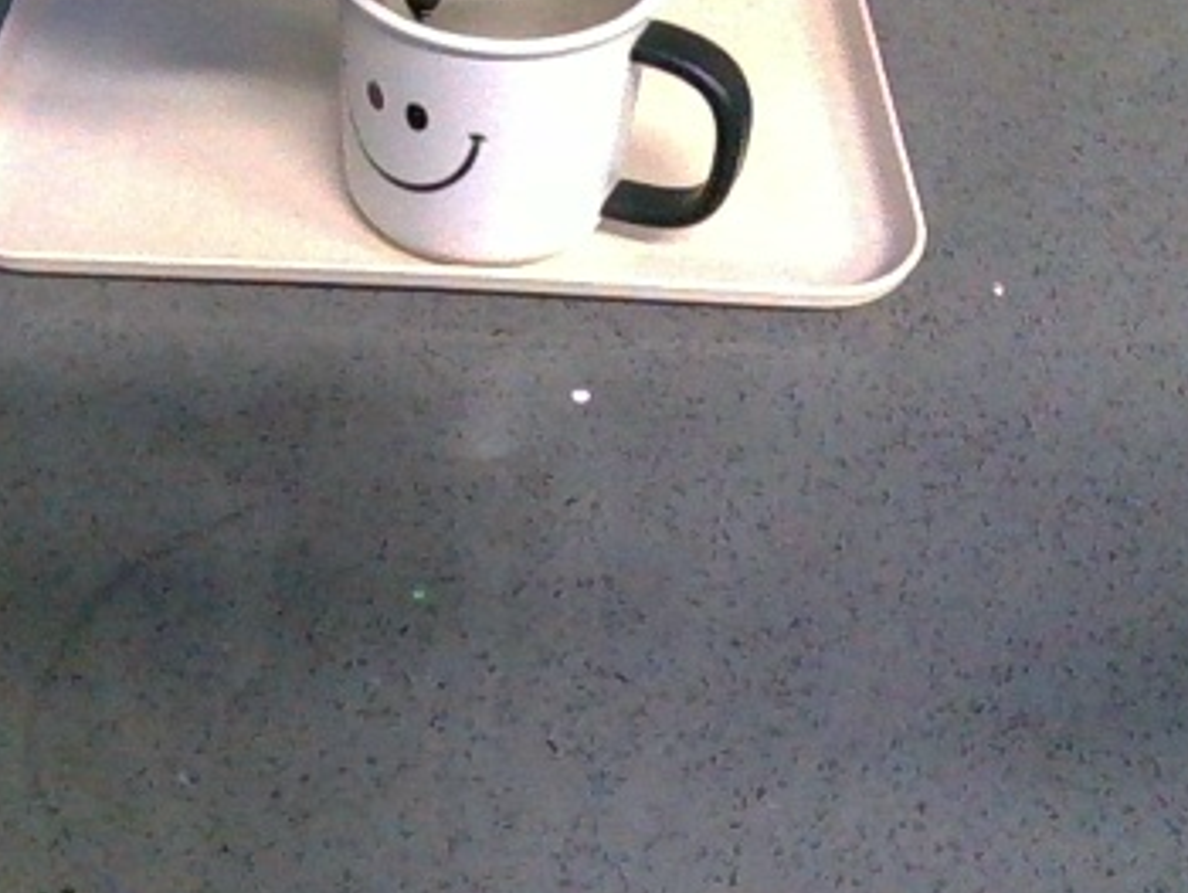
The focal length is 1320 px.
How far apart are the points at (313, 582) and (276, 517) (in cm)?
2.3
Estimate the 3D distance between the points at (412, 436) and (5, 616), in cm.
12.0
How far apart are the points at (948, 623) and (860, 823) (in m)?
0.062
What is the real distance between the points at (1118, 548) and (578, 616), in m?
0.150
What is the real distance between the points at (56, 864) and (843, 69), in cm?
37.7
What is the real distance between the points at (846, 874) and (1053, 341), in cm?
18.9
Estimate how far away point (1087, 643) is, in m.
0.340
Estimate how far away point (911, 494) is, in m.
0.367
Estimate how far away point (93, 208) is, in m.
0.408
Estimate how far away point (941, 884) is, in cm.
30.1
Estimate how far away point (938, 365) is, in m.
0.398
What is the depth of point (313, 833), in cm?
30.4
